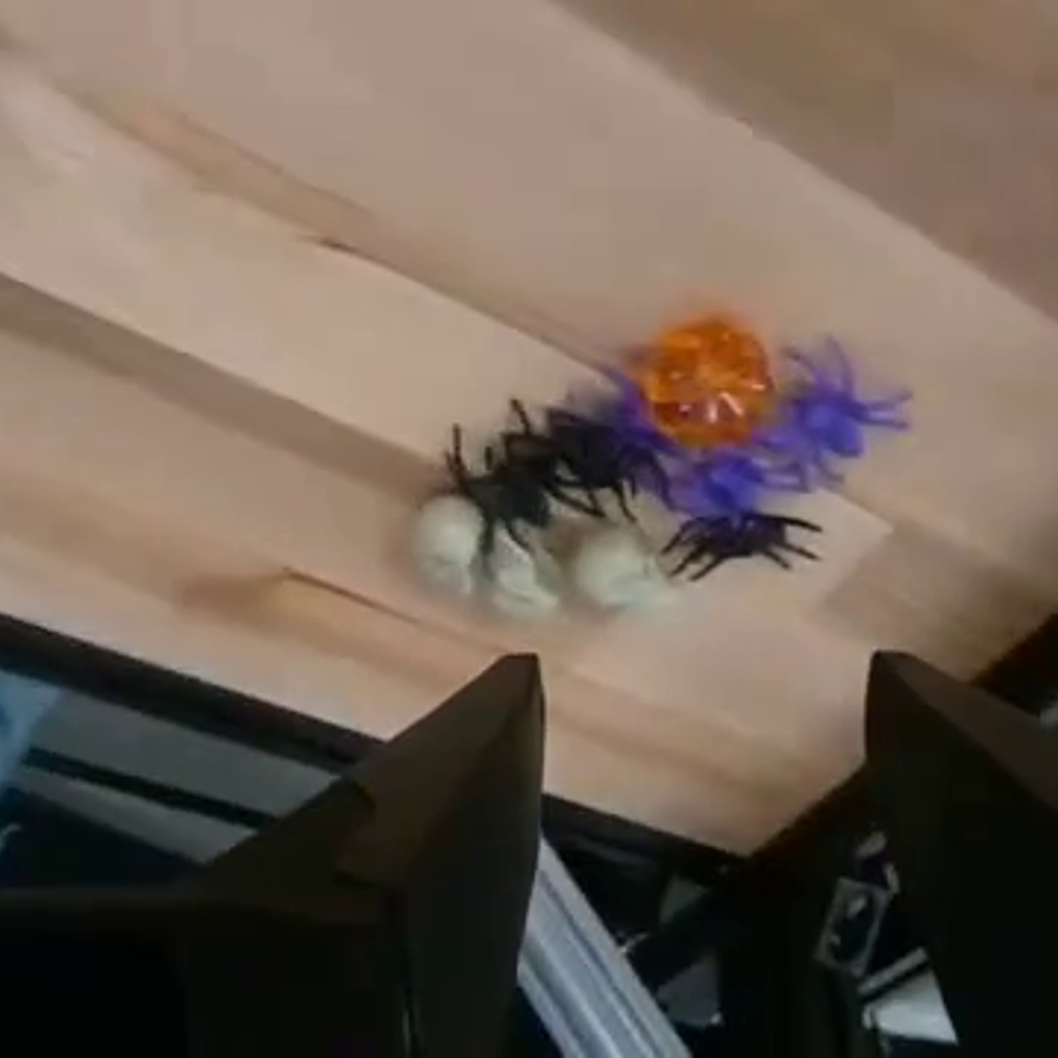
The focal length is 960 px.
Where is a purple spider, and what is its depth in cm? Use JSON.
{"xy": [818, 436], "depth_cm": 18.2}
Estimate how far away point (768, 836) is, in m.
0.279
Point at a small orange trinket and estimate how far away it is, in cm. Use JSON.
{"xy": [700, 371], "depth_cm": 17.1}
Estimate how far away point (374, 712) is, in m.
0.246
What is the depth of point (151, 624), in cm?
22.6
